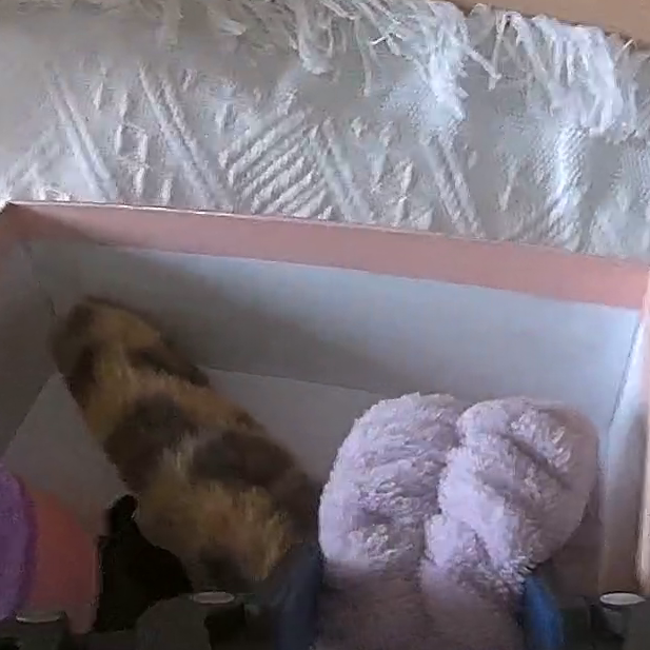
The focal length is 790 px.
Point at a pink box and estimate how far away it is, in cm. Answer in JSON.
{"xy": [311, 325], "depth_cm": 23.2}
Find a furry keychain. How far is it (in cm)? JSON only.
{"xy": [223, 495], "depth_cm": 18.2}
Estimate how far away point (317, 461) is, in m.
0.24
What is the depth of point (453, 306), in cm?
21.6
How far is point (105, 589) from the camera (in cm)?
18.1
